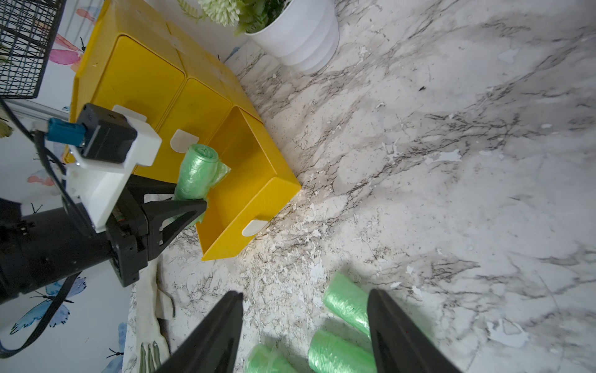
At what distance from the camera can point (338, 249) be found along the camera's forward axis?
0.277m

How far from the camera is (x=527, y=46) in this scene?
0.205 metres

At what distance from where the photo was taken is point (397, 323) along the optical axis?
68 millimetres

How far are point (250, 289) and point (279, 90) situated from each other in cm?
33.9

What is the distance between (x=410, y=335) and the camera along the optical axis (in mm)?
62

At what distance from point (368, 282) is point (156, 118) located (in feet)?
1.140

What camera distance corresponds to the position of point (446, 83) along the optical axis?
23.9cm

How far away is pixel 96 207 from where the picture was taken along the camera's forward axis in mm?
167

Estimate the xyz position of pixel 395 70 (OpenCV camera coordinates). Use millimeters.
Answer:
(127, -142, 277)

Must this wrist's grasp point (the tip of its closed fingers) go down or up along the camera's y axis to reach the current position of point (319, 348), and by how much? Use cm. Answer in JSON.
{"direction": "down", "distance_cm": 12.2}

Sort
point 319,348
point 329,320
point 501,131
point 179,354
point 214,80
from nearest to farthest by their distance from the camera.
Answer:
1. point 179,354
2. point 501,131
3. point 319,348
4. point 329,320
5. point 214,80

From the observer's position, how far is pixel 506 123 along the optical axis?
0.668ft

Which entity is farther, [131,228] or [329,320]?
[329,320]

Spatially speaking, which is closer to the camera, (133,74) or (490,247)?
(490,247)

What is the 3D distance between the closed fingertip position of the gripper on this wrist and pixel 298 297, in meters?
0.223

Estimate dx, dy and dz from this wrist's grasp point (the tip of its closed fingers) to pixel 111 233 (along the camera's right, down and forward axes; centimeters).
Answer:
(-16.1, -1.3, 8.2)

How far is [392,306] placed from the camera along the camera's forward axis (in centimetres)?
7.7

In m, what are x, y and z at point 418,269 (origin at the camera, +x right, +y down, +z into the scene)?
(0.127, 0.084, 0.222)

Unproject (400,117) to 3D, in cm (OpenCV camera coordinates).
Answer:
(12.7, -8.0, 26.2)

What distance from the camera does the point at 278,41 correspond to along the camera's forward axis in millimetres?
279

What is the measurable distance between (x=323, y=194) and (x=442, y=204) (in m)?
0.144

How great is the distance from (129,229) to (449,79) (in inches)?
14.18

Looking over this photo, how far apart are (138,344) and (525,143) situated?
78.2cm

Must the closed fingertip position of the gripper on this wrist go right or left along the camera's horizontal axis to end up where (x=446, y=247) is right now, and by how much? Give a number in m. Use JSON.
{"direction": "right", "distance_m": 0.149}

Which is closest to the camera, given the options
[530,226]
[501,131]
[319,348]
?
[530,226]

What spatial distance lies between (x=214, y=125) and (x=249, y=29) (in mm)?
142

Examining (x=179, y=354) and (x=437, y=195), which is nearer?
(x=179, y=354)
